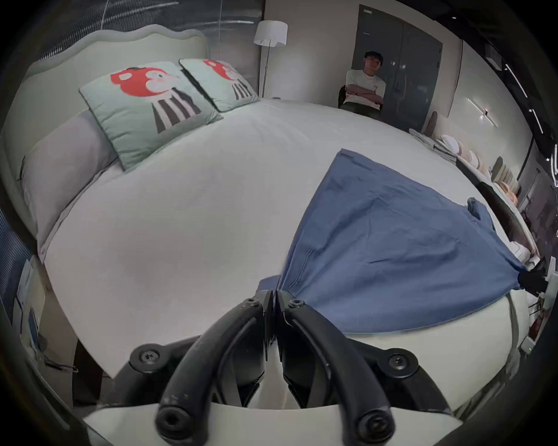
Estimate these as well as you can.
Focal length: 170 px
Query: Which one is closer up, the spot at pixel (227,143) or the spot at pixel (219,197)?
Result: the spot at pixel (219,197)
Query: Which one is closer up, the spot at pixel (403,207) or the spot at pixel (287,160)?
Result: the spot at pixel (403,207)
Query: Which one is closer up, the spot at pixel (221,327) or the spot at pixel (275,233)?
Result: the spot at pixel (221,327)
